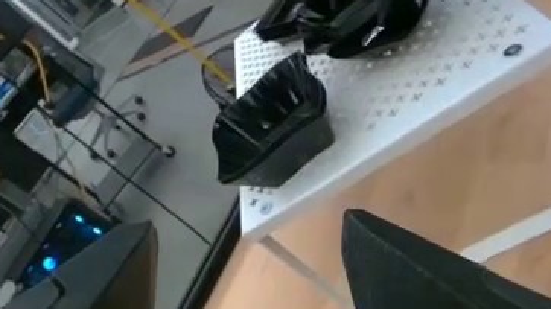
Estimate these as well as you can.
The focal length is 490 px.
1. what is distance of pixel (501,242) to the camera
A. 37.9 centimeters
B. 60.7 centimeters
A.
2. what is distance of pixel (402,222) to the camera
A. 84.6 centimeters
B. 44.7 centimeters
B.
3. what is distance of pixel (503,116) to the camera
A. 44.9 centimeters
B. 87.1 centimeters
A.
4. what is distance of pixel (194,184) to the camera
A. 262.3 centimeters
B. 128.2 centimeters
A.
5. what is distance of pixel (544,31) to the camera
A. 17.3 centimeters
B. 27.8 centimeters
B.
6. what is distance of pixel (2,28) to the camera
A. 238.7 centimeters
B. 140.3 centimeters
A.
